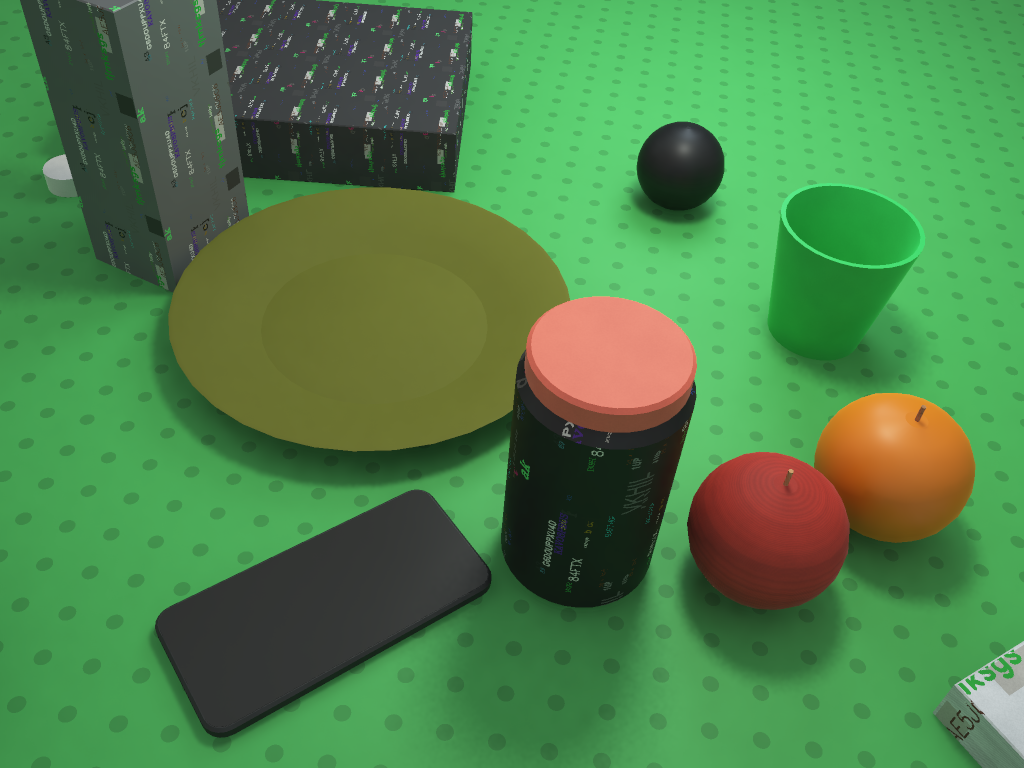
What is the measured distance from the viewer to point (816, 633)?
1.689 feet

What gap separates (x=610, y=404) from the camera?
16.23 inches

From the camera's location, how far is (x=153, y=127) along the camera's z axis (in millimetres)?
587

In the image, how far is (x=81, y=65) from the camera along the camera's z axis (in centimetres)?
56.8

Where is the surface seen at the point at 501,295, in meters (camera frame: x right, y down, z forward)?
(-0.007, -0.061, 0.677)

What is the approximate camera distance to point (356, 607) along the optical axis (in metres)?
0.499

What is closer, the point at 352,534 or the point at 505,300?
the point at 352,534

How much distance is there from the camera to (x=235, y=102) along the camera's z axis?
74.7cm

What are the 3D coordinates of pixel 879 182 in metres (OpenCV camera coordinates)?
(0.306, -0.168, 0.823)

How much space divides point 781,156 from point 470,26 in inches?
11.45

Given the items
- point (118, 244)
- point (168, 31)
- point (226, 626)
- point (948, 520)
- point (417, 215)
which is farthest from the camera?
point (417, 215)

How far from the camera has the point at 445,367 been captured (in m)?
0.630

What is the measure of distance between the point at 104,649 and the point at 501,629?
0.195 metres

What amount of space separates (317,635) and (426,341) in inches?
8.80

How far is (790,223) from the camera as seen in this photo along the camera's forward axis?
65.3 centimetres

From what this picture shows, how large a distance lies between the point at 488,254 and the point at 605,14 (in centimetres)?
43.8

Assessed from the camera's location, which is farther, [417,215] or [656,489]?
[417,215]

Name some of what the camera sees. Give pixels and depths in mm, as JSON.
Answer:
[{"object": "box", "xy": [348, 91], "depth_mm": 769}, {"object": "plate", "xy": [363, 318], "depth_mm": 658}]
